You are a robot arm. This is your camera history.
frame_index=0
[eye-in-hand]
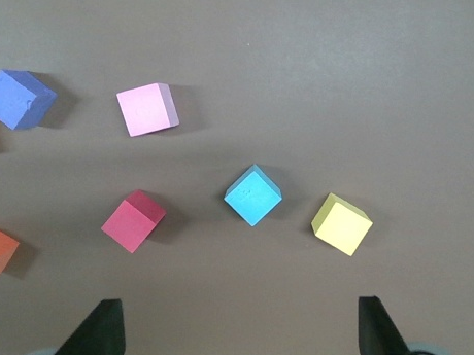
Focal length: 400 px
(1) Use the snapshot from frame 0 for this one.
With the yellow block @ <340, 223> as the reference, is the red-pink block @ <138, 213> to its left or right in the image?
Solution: left
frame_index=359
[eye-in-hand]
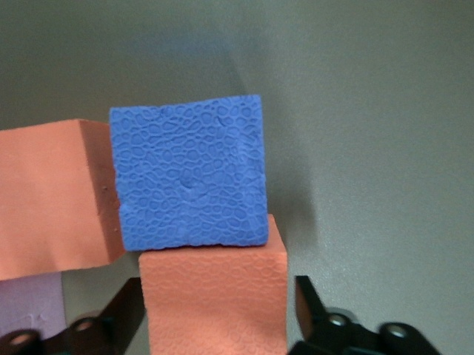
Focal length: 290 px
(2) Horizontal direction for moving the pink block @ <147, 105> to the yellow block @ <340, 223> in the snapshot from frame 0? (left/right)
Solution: right
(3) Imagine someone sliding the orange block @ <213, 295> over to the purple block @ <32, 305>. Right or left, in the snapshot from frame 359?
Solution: left
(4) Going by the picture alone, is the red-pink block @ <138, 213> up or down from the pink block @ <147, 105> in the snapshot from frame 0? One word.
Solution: down
